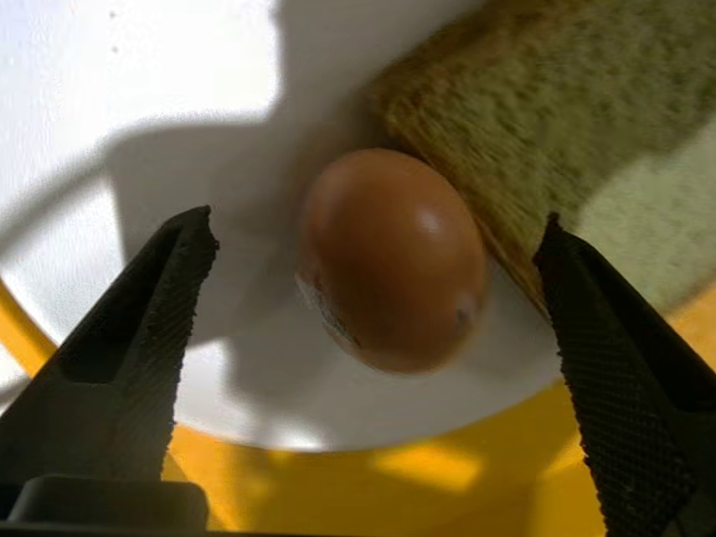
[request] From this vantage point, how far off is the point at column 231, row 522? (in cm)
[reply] about 20 cm
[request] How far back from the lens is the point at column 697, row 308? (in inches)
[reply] about 8 in
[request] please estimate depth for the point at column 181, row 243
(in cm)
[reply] about 10 cm
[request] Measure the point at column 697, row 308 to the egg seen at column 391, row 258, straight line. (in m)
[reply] about 0.17 m
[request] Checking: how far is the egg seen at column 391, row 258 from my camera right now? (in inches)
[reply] about 4 in
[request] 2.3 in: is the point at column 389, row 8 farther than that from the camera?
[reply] yes
